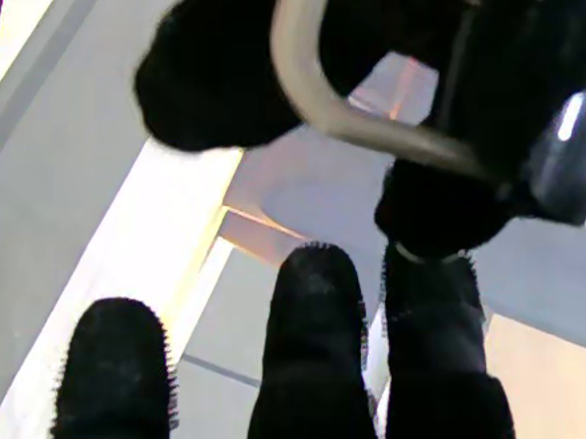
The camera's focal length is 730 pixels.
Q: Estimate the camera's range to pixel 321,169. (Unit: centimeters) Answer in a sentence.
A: Pixel 321,169 appears at a camera distance of 42.5 centimeters.
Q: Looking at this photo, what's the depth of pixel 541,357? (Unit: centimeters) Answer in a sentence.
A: The camera is separated from pixel 541,357 by 39.4 centimeters.
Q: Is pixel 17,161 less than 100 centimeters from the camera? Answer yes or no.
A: yes
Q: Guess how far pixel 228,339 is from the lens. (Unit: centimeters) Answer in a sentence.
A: Pixel 228,339 sits 39.9 centimeters from the camera.
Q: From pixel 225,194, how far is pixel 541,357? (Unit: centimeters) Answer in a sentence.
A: As the crow flies, pixel 225,194 to pixel 541,357 is 20.0 centimeters.
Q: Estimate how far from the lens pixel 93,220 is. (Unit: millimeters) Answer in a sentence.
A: Measured from the camera, pixel 93,220 is 416 millimeters away.
